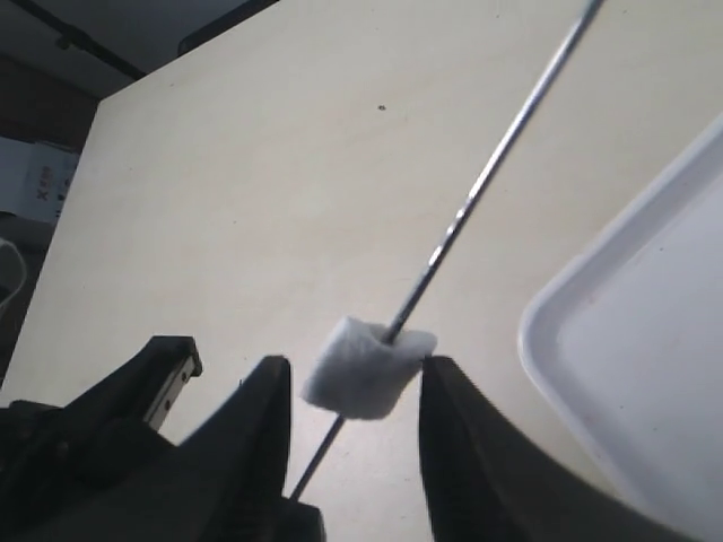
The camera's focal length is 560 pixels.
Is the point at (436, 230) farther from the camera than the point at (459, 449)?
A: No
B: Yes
B
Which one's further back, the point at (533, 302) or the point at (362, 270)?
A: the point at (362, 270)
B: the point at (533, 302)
A
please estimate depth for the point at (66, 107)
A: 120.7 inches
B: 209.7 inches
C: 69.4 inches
C
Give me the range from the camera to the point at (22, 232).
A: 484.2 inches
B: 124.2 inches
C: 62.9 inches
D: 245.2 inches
C
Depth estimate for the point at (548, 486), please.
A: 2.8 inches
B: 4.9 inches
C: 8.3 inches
A
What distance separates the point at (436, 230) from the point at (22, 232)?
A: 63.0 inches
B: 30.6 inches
A
